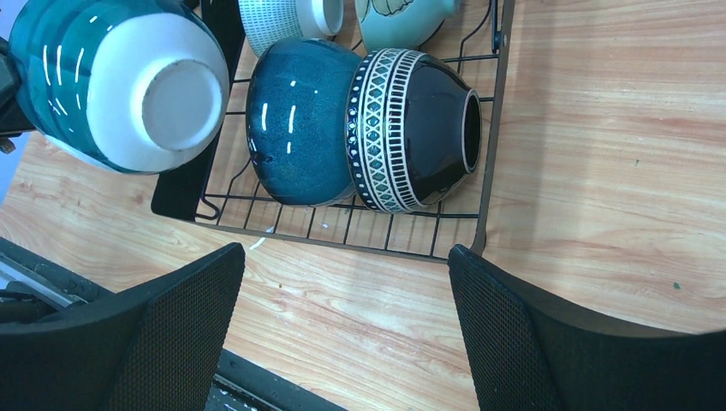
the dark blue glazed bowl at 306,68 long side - 0.105 m
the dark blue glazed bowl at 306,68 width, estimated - 0.060 m
